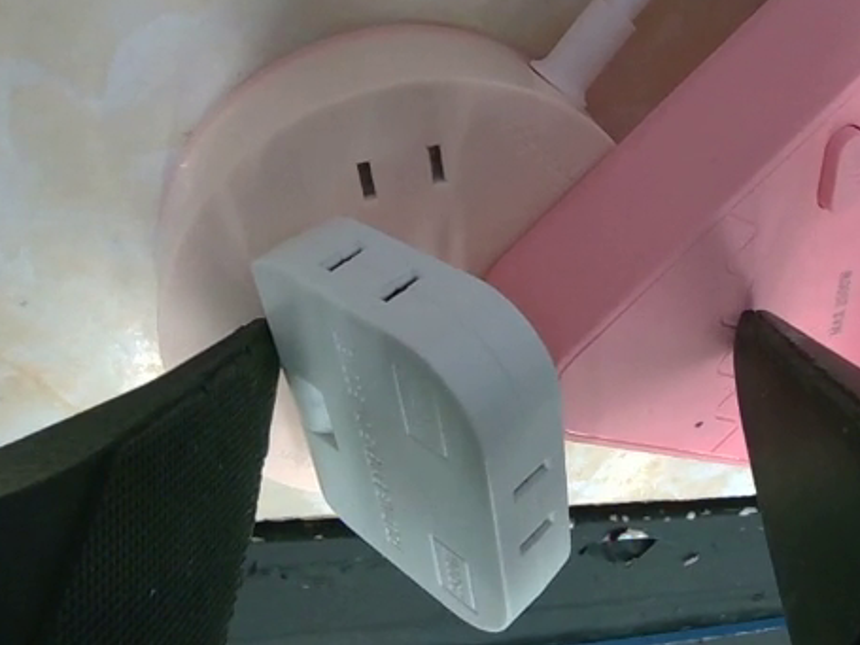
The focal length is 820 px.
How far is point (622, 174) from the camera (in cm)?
14.7
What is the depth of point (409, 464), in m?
0.120
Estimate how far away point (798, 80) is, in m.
0.134
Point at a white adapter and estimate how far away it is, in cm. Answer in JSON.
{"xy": [416, 362], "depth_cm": 10.6}
